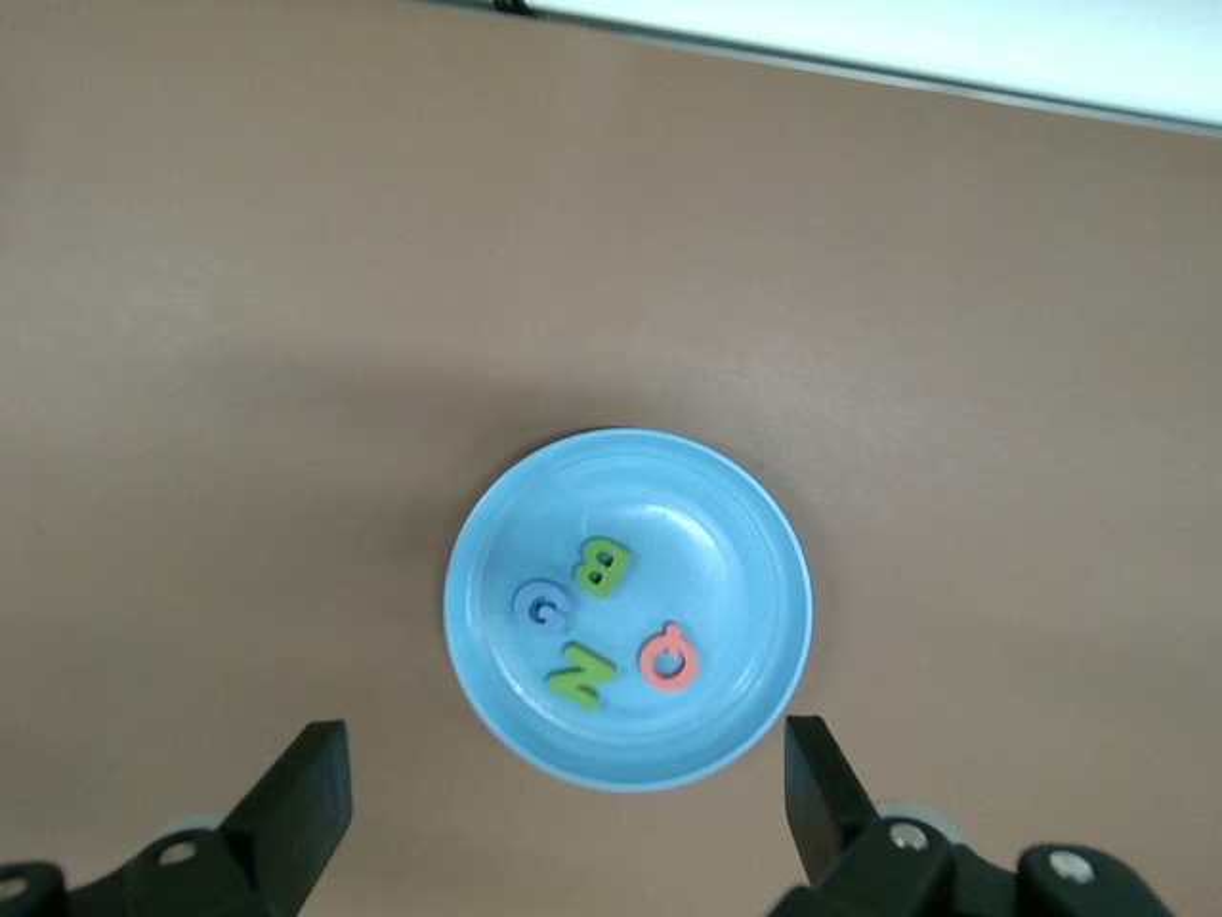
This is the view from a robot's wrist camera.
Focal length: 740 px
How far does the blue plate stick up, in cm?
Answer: 2.1 cm
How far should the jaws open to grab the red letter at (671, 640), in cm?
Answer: 3.1 cm
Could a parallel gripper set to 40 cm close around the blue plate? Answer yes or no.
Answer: Yes
